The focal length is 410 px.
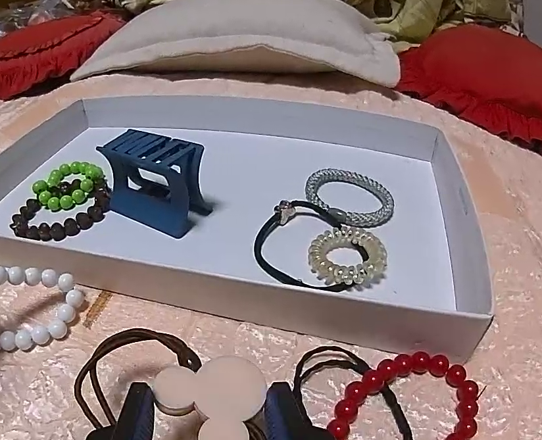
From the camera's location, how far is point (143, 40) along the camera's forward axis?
1.601 feet

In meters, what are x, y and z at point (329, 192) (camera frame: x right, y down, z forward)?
(0.039, -0.019, 0.273)

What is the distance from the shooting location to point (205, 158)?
1.021ft

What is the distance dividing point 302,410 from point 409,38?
103.1 centimetres

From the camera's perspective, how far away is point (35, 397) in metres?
0.142

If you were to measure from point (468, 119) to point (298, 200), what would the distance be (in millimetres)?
298

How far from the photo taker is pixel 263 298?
169 mm

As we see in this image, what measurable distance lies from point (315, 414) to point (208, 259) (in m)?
0.104

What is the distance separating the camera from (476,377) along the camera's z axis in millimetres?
161

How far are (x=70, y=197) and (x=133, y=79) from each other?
29.8 centimetres

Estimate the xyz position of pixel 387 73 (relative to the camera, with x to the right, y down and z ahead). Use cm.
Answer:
(13.2, -16.4, 41.8)

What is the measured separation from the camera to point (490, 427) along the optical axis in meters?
0.140

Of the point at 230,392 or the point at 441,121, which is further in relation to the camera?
the point at 441,121

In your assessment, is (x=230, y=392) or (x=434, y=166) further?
(x=434, y=166)

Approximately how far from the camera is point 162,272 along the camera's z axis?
0.570 feet

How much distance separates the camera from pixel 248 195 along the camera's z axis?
10.58 inches

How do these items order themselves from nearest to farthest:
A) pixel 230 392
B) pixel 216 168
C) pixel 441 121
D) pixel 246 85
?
pixel 230 392 < pixel 216 168 < pixel 441 121 < pixel 246 85

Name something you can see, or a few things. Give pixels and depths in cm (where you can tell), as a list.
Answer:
- beige pillow [237, 37]: 45.3 cm
- red bead bracelet [408, 418]
